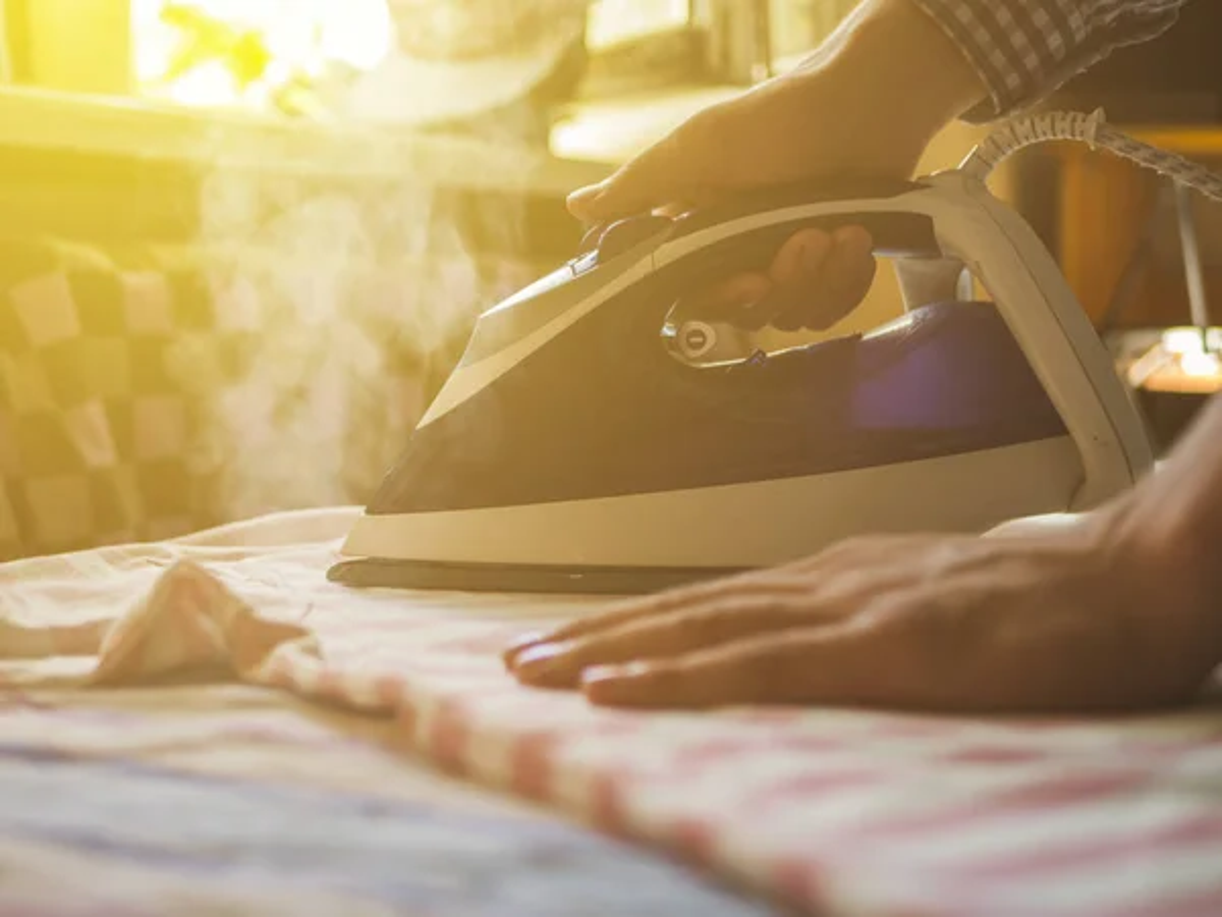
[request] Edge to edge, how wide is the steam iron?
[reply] ~116 millimetres
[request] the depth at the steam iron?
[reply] ~665 millimetres
